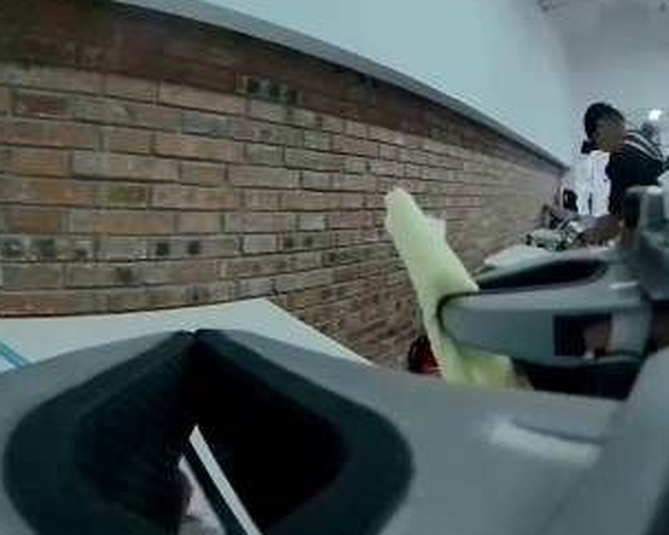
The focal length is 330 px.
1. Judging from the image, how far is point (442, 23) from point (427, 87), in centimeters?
29.9 cm
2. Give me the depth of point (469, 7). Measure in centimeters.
129.1 cm
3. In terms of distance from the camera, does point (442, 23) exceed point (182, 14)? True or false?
true
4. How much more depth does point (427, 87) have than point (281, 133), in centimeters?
26.7 cm
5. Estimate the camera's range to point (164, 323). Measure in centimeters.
65.3 cm
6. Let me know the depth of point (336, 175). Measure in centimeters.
103.9 cm
